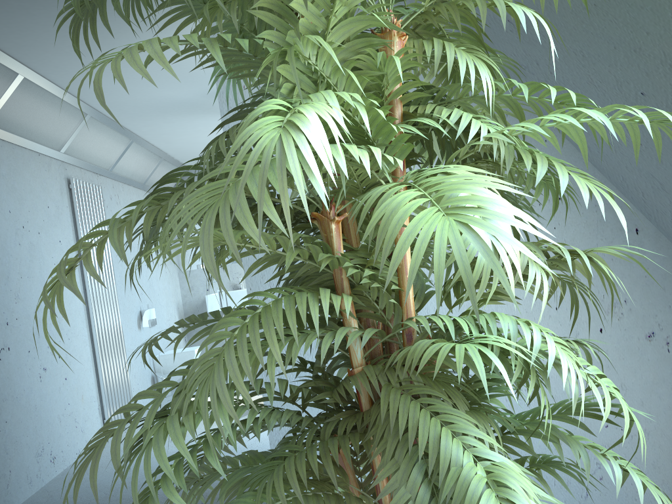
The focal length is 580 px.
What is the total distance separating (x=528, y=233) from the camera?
2.05m

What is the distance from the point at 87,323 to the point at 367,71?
162cm

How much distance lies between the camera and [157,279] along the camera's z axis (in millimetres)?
2053

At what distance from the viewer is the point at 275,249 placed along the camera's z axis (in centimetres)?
88

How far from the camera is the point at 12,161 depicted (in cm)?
205

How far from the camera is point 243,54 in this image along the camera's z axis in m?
0.87

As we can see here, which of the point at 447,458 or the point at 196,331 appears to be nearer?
the point at 447,458

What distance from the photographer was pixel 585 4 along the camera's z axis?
0.95m

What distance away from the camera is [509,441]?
0.93 meters

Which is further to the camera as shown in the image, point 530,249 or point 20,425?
point 20,425

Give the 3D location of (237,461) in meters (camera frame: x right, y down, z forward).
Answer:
(-0.17, 0.37, 1.02)

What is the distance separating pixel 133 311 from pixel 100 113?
71 centimetres

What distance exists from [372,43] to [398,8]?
0.24m

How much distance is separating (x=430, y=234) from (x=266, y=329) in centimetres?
35

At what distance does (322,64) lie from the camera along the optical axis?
78cm

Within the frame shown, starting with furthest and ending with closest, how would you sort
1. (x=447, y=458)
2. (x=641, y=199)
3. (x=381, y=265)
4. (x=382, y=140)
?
1. (x=641, y=199)
2. (x=382, y=140)
3. (x=447, y=458)
4. (x=381, y=265)

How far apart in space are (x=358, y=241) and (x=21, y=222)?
156 cm

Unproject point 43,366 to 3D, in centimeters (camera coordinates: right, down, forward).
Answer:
(-103, 40, 205)

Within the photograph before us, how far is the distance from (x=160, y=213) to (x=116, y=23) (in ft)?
4.70

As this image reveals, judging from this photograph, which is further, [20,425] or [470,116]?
[20,425]

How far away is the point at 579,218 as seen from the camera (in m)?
2.05

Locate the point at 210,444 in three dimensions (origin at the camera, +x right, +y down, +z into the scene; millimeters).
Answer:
(-164, 251, 759)

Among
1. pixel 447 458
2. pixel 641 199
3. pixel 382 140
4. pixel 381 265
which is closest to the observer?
pixel 381 265
